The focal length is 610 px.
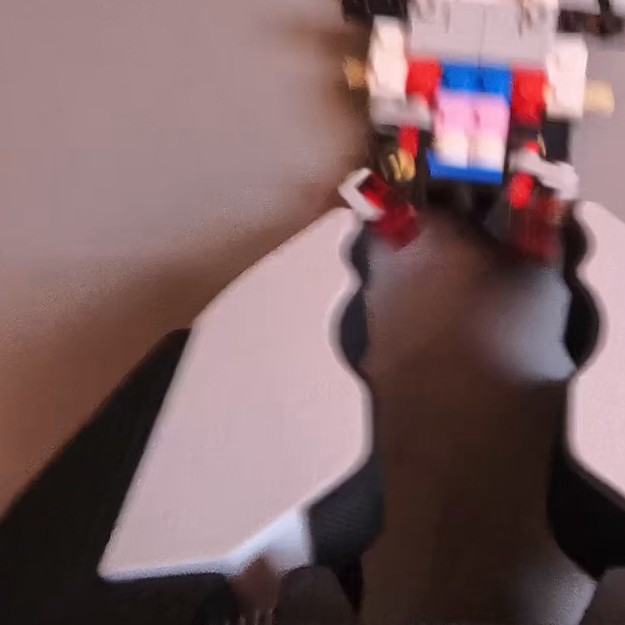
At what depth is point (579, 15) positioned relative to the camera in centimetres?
12.1

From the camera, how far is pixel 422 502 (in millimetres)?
143

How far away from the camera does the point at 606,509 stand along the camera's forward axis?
64mm

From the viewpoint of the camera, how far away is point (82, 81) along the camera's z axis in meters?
0.18

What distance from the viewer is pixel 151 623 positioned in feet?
0.22

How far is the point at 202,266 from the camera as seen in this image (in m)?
0.17

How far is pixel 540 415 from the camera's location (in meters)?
0.14

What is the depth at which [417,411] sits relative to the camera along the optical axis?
0.478 feet
